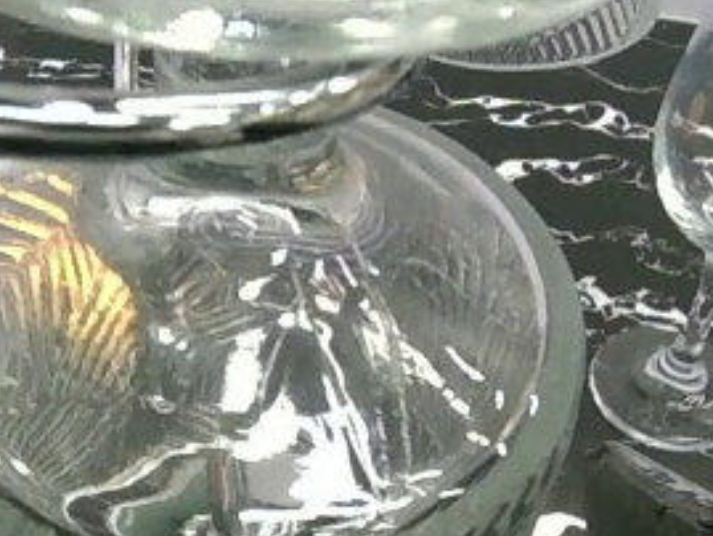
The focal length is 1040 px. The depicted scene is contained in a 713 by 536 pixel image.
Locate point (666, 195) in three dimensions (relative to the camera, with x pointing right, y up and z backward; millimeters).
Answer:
(110, 25, -377)

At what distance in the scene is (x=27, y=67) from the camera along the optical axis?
642 millimetres

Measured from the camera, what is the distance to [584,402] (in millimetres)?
467

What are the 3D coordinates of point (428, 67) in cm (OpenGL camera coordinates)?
(4.3, 12.2, -64.7)

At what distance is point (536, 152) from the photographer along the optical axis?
58.9 centimetres

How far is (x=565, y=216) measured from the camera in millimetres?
555

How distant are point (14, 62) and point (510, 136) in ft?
1.017

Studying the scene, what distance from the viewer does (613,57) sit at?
0.657 metres

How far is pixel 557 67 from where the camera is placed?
643mm

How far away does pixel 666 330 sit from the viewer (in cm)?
49.3

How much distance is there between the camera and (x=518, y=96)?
62.5 centimetres

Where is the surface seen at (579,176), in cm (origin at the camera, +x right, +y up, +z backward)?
(12.0, 4.9, -57.5)

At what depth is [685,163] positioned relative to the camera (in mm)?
361
